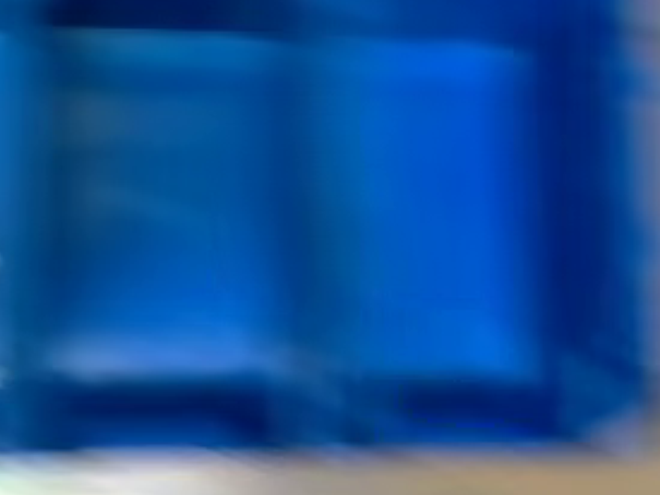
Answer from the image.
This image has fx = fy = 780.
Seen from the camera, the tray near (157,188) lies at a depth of 11.3 inches.
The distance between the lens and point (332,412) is 10.7 inches.
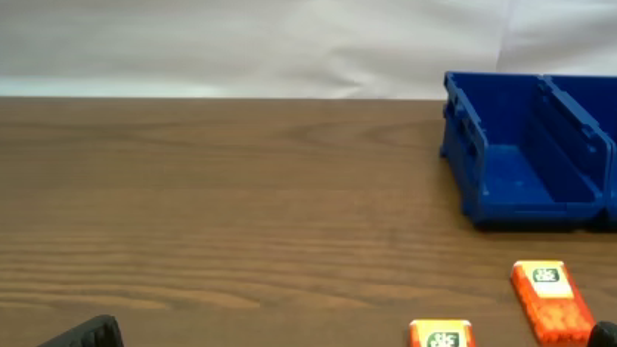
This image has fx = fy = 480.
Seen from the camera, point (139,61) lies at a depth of 24.0 inches.
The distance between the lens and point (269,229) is 15.7 inches.
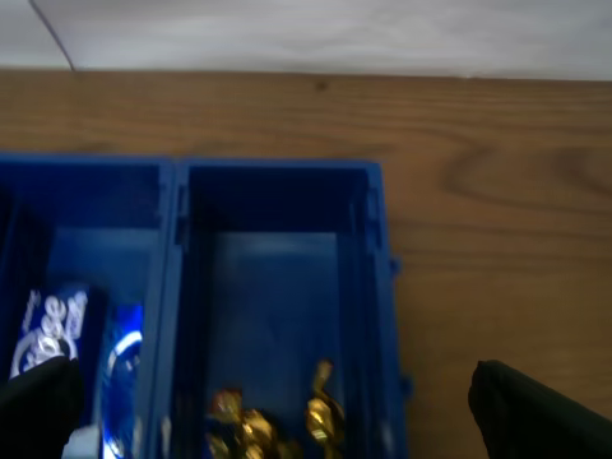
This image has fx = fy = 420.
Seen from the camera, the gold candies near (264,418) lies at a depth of 8.7 inches.
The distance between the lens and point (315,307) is 10.2 inches.
